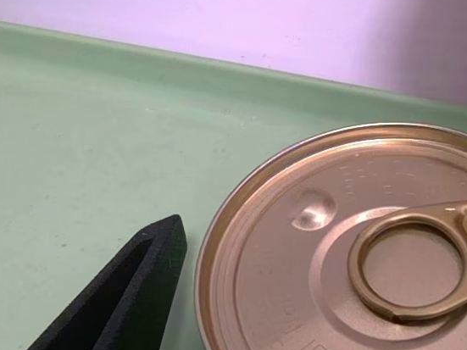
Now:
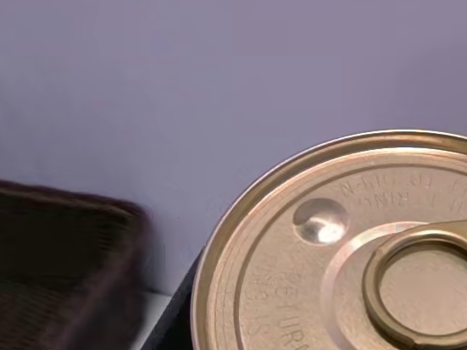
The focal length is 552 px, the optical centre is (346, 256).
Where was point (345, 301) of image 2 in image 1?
moved
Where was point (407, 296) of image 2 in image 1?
moved
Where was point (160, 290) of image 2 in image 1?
out of view
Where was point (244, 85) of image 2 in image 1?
out of view
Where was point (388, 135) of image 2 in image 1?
moved
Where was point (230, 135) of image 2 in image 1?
out of view
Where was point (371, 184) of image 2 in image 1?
moved
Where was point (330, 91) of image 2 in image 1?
out of view
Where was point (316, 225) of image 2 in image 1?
moved
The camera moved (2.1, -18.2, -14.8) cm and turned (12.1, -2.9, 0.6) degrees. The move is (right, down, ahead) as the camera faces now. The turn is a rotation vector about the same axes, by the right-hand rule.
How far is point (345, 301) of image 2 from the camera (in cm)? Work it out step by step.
In image 1: it moved, so can't triangulate
Estimated depth ≈ 8.3 cm
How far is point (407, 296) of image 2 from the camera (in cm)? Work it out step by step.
In image 1: it moved, so can't triangulate
Estimated depth ≈ 8.2 cm
